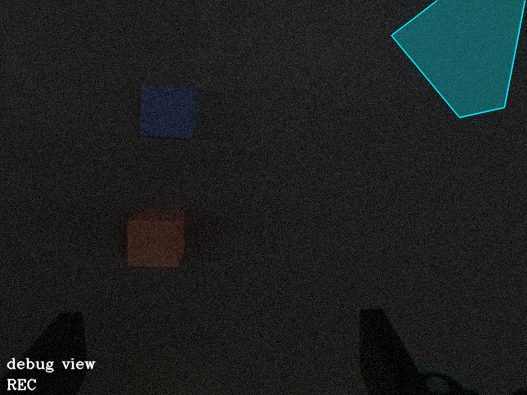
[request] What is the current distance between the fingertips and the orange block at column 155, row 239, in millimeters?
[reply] 434
